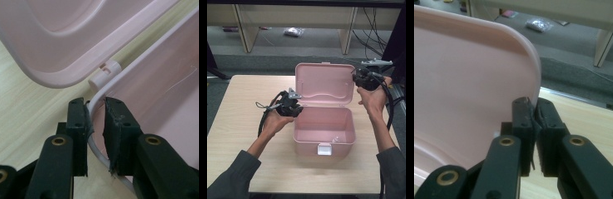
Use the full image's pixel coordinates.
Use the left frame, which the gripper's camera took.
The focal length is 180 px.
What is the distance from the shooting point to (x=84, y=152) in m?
0.077

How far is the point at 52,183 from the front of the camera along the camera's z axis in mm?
48

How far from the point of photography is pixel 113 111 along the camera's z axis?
0.085 metres

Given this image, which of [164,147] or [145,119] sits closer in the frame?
[164,147]

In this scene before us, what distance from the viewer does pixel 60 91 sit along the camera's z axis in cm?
25.2

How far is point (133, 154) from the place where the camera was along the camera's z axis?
76 millimetres

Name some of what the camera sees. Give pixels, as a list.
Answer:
- white hinge knuckle [104, 75]

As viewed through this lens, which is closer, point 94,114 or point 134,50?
point 94,114

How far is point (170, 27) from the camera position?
30.9 centimetres

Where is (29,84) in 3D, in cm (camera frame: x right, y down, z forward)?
(-10.5, -2.3, 25.9)

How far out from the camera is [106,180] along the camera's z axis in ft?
0.641

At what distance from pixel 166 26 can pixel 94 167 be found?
25.3cm

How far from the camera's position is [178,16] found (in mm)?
323

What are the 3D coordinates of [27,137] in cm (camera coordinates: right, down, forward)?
(-9.1, 4.8, 22.0)

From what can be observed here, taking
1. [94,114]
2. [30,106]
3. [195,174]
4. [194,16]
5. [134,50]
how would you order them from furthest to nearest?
1. [134,50]
2. [30,106]
3. [194,16]
4. [94,114]
5. [195,174]

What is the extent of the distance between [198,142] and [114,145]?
0.173m

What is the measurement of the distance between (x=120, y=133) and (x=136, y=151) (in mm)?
10
